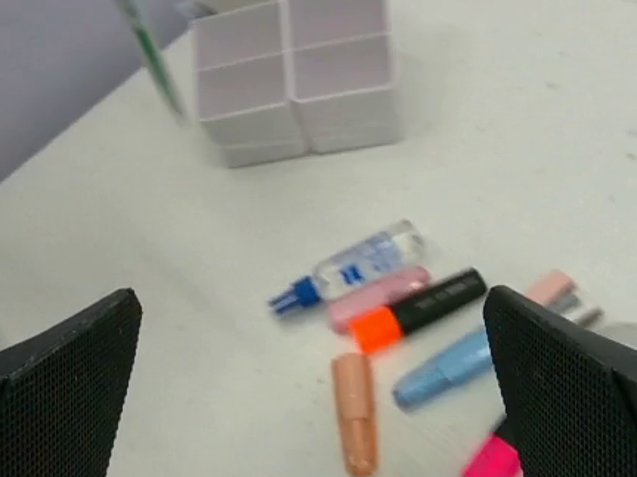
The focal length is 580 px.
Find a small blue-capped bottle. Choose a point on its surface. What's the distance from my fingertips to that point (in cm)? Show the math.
Where the fingertips would meet: pixel (312, 291), depth ≈ 14.9 cm
Small blue-capped bottle: pixel (392, 248), depth ≈ 45.3 cm
Ahead = object depth − fingertip depth = 45.3 − 14.9 = 30.4 cm
Right of the fingertips ≈ 6.0 cm
Down from the fingertips ≈ 0.3 cm
Straight-line distance = √(ahead² + right² + down²) = √(30.4² + 6.0² + 0.3²) = 31.0 cm
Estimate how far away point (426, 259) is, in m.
0.470
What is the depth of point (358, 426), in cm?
38.9
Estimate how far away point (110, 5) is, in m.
0.738
